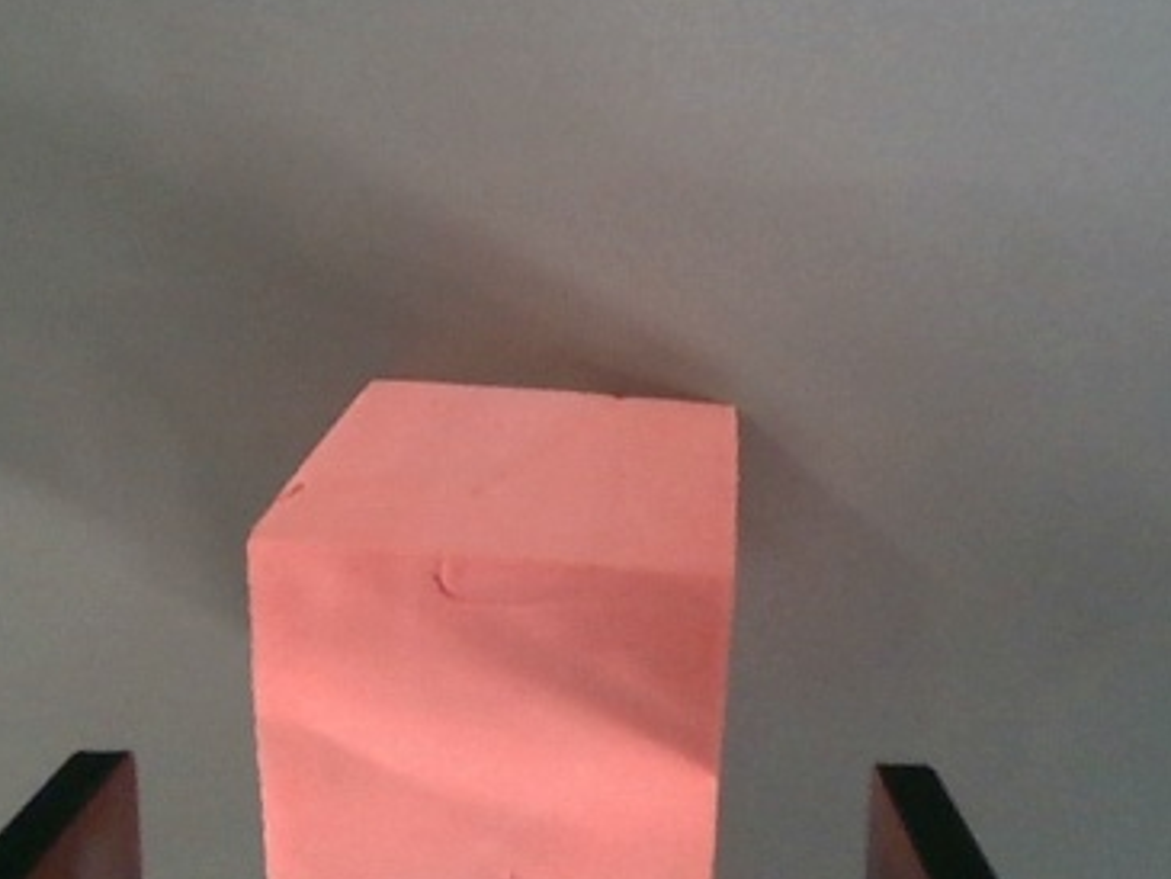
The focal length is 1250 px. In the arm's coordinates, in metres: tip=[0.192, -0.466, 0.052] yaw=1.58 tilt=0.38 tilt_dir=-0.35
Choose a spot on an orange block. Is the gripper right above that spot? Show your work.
Orange block: pixel (502, 665)
Where the gripper would land: (506, 823)
Offset right in the picture ≈ 0.001 m
Offset up in the picture ≈ 0.026 m
Picture right, in the arm's axes = (cos(yaw), sin(yaw)) = (cos(1.58), sin(1.58)) = (-0.009, 1.000)
Picture up, in the arm's axes = (-sin(yaw), cos(yaw)) = (-1.000, -0.009)
Move = offset right · picture right + offset up · picture up = 0.001 · (-0.009, 1.000) + 0.026 · (-1.000, -0.009) = (-0.026, 0.001) m
New position = tip + move = (0.192, -0.466) + (-0.026, 0.001) = (0.166, -0.465) m
Distance to move = √((-0.026)² + 0.001²) = 0.026 m
Lined up (within 0.02 m)? 0.026 ≥ 0.02, so no
